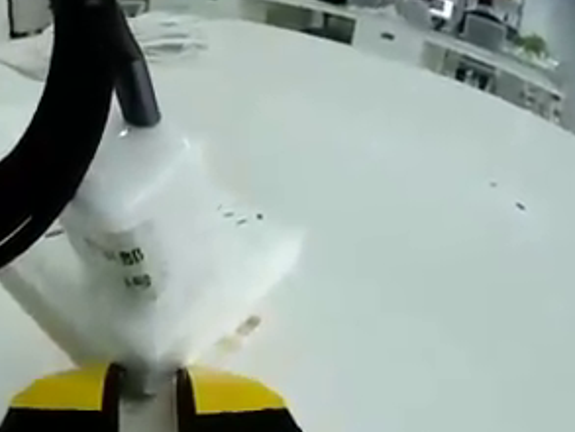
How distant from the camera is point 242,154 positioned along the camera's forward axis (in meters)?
0.29

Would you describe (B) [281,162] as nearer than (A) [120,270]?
No

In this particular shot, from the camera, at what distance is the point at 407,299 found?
19.8cm

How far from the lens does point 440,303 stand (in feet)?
0.66

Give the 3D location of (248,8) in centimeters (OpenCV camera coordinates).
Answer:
(-18.9, -135.6, 250.8)

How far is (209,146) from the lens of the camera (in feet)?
0.96

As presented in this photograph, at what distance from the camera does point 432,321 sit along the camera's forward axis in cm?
18.9

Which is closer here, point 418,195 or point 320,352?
point 320,352

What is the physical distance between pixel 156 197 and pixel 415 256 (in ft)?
0.58

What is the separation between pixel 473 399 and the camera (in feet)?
0.50

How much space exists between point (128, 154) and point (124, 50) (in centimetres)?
2.4

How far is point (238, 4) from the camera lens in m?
2.46

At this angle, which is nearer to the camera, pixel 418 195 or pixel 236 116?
pixel 418 195

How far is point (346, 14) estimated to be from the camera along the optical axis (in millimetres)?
2250

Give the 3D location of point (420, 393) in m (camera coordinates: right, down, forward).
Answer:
(0.058, 0.069, 0.150)

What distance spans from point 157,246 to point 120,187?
17 millimetres
